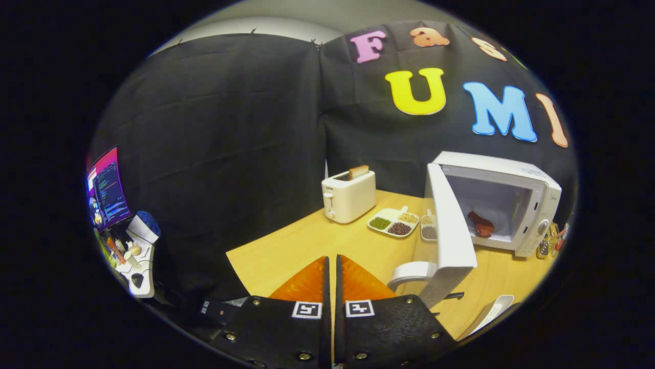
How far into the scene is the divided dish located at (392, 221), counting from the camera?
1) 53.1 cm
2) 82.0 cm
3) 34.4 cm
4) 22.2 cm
1)

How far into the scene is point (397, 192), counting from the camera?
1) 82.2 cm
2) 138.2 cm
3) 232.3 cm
1)

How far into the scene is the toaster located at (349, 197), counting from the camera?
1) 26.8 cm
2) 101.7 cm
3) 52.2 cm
3)

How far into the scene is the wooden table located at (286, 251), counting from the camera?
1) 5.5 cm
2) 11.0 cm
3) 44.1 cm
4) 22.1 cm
3)

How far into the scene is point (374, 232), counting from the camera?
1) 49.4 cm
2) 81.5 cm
1)

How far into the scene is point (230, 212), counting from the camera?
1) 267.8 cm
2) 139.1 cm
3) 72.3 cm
3)

